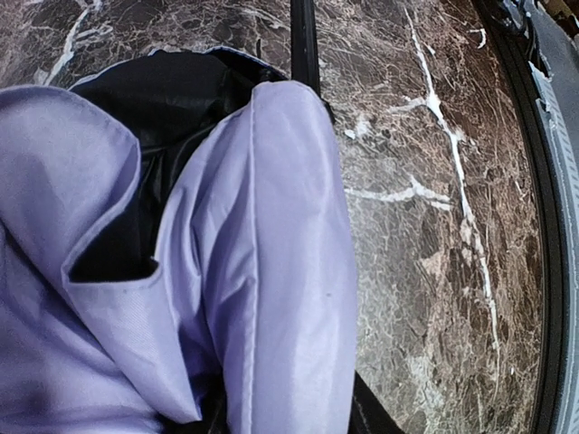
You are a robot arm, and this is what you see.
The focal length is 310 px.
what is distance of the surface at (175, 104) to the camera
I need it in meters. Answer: 0.074
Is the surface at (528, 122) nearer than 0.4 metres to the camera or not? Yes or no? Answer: Yes
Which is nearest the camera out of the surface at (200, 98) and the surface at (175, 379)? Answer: surface at (175, 379)
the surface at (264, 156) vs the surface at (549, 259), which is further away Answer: surface at (549, 259)
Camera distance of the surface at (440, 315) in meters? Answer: 0.140
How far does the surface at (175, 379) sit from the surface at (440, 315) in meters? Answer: 0.135
